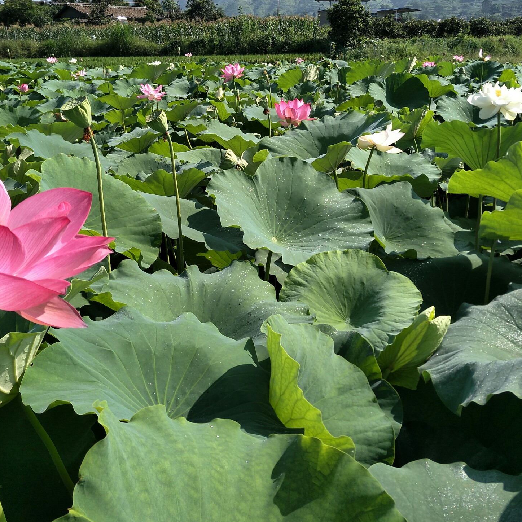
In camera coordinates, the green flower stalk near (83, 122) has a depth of 1.47 m.
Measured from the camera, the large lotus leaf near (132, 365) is 1.35 m away.
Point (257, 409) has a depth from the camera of 1.33 m.
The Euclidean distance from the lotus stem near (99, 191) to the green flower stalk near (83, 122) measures 0.17 m.
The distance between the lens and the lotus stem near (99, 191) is 1.44 m.
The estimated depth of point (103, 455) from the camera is 1.29 m.
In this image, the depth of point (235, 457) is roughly 1.30 m.
